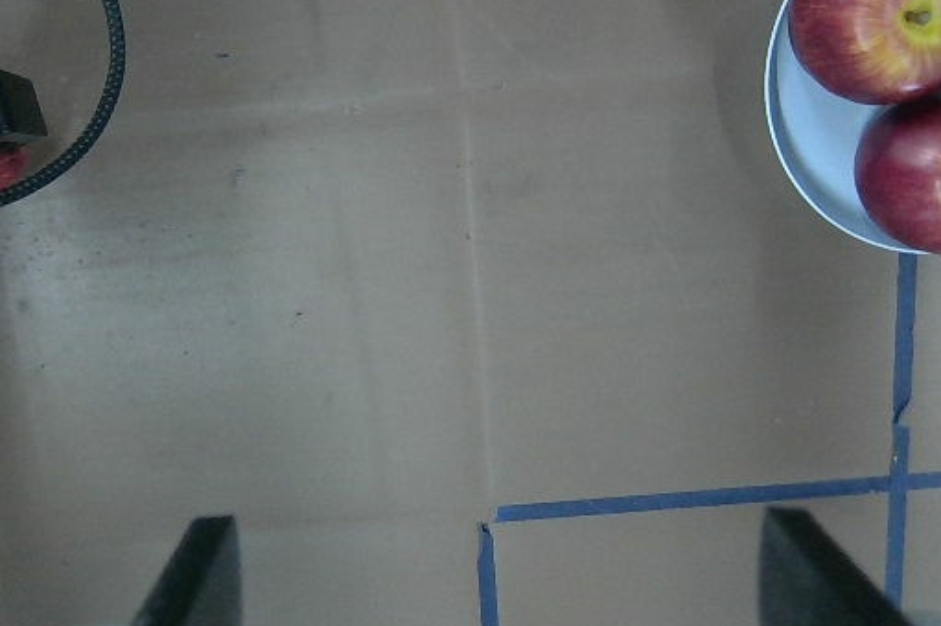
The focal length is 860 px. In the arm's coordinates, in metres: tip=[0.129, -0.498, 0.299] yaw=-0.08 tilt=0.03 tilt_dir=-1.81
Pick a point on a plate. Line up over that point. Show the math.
Plate: pixel (814, 124)
Spot straight below the gripper: (457, 252)
Gap right in the image: about 0.182 m
Gap up in the image: about 0.064 m
Image right, in the arm's axes = (cos(yaw), sin(yaw)) = (cos(-0.08), sin(-0.08)) = (0.997, -0.080)
Image up, in the arm's axes = (-sin(yaw), cos(yaw)) = (0.080, 0.997)
Move = gap right * image right + gap up * image up = 0.182 * (0.997, -0.080) + 0.064 * (0.080, 0.997) = (0.187, 0.049) m
Goal = tip + move = (0.129, -0.498) + (0.187, 0.049) = (0.316, -0.449) m
Length of the move = sqrt(0.187^2 + 0.049^2) = 0.193 m
Lined up before moving (within 0.02 m)? 0.193 >= 0.02, so no
